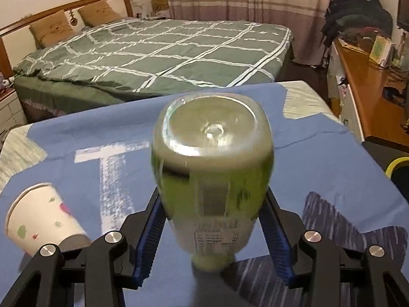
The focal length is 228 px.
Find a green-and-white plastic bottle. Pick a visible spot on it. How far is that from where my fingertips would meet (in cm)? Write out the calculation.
Where the fingertips would meet: at (208, 197), depth: about 13.1 cm
Green-and-white plastic bottle: at (213, 175), depth: about 7.7 cm
Forward = object depth - fingertip depth = 7.7 - 13.1 = -5.4 cm
Right of the fingertips: about 0.2 cm
Down from the fingertips: about -2.2 cm
Total distance = sqrt(forward^2 + right^2 + down^2) = sqrt((-5.4)^2 + 0.2^2 + (-2.2)^2) = 5.8 cm
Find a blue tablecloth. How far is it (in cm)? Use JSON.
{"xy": [322, 168], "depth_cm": 27.4}
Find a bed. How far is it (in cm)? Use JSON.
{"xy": [156, 57], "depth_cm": 123.2}
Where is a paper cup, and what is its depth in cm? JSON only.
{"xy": [39, 223], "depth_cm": 15.2}
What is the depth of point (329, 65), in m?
1.829
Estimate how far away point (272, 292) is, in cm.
16.0
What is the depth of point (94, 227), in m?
0.214
